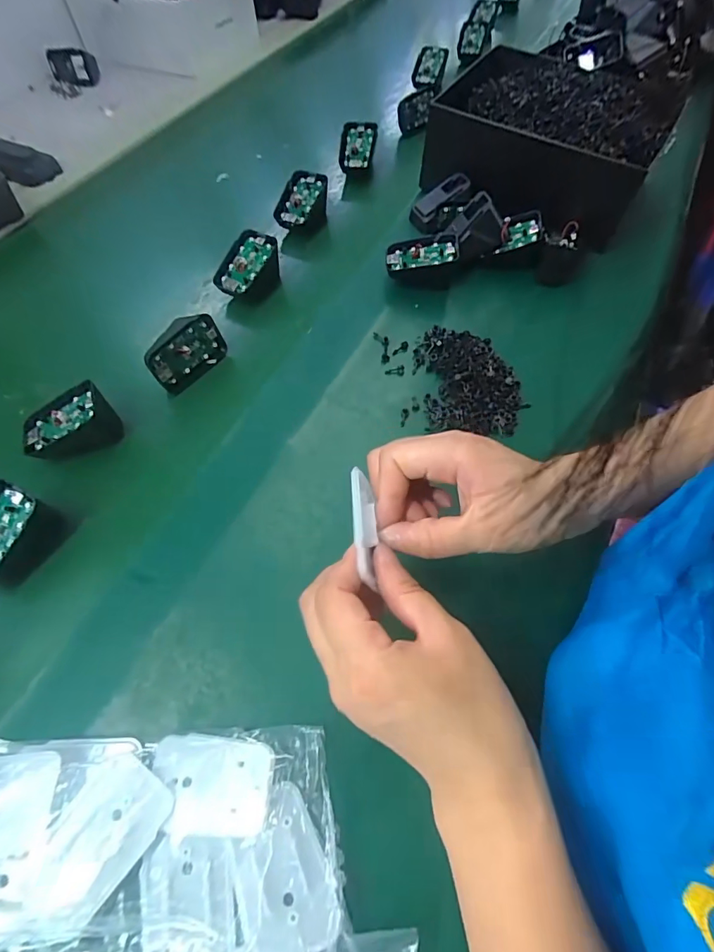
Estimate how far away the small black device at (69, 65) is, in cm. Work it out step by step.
Opposite edges: (49, 67), (99, 67)
Physical span ≈ 7.7 cm
Span in pixels = 99 - 49 = 50 px
Focal length ≈ 450 px
Distance = focal length × physical span / span in pixels = 450 × 7.7 / 50 = 69.3 cm
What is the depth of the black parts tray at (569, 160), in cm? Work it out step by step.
Opposite edges: (433, 102), (647, 173)
Physical span ≈ 25.5 cm
Span in pixels = √((647 - 433)² + (173 - 102)²) = 225 px
Distance = focal length × physical span / span in pixels = 450 × 25.5 / 225 = 51.0 cm
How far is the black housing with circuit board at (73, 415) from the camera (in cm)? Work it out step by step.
Opposite edges: (25, 454), (112, 406)
Physical span ≈ 8.0 cm
Span in pixels = √((112 - 25)² + (454 - 406)²) = 99 px
Distance = focal length × physical span / span in pixels = 450 × 8.0 / 99 = 36.4 cm
